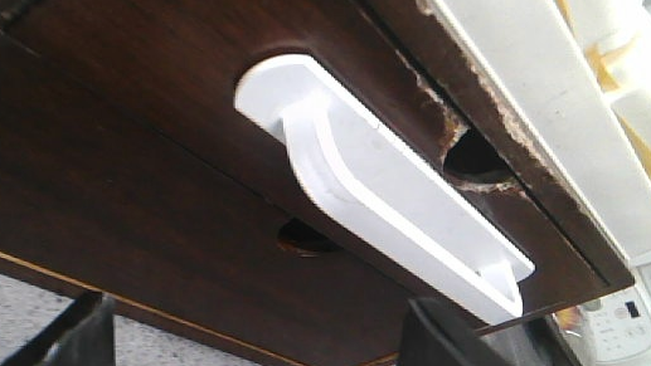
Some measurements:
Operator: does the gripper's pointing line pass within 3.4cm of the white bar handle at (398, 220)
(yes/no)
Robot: No
